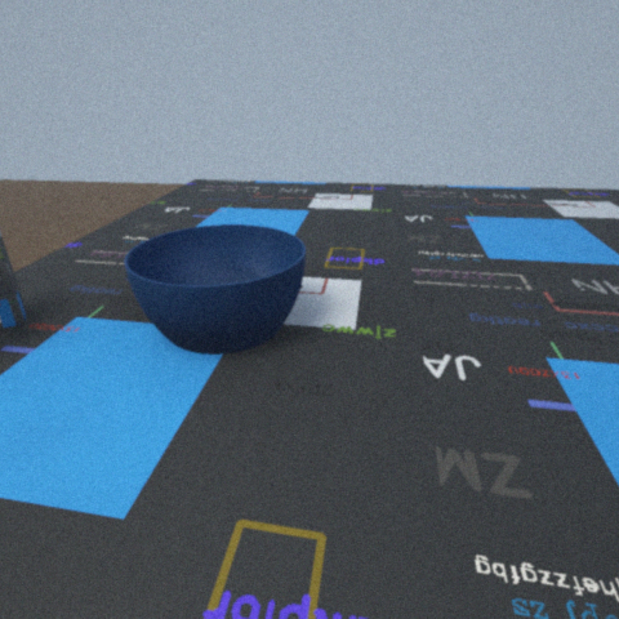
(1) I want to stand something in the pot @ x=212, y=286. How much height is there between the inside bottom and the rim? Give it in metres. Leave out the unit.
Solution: 0.046
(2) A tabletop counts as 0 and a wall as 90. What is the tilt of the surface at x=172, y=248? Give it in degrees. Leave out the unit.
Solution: 84
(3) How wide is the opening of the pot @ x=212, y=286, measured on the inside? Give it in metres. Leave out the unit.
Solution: 0.108
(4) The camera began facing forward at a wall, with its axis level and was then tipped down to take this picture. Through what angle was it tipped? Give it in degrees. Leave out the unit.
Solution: 28
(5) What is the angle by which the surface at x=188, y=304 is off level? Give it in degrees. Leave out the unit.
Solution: 84
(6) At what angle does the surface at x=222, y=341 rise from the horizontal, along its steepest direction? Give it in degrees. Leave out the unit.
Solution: 64
